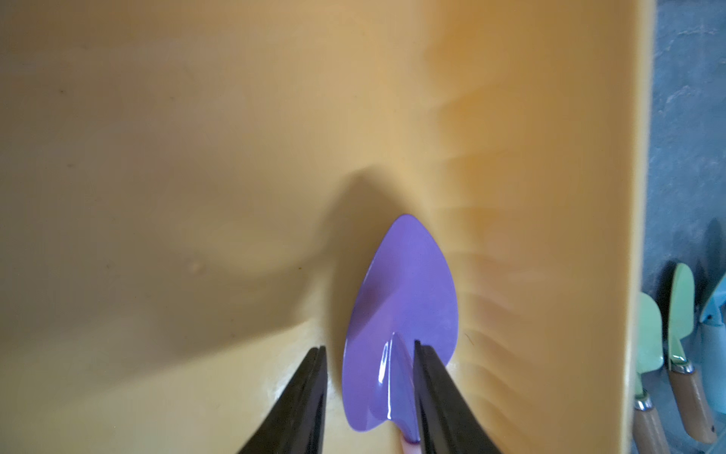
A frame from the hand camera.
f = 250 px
For the purple shovel, the stationary target, which direction must the wooden handle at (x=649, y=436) be moved horizontally in the image? Answer: Left
To get to the purple shovel, which way along the depth axis does the wooden handle move, closer to the camera or farther from it? Answer: Closer
Relative to the photo, should the wooden handle be pushed down or up so it arrives at the purple shovel? Answer: Up
